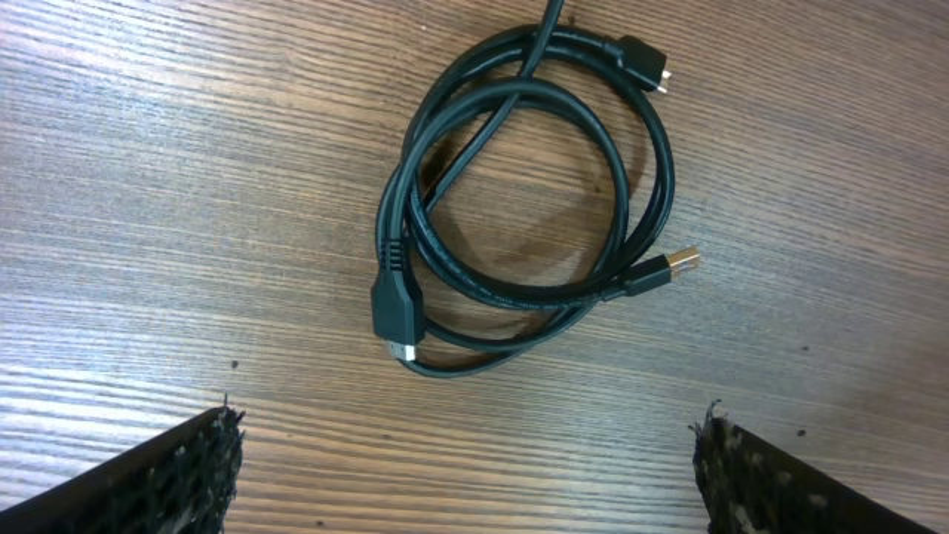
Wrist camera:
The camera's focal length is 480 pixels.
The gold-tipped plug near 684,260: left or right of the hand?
right
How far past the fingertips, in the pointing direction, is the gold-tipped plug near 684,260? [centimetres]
10.1 cm
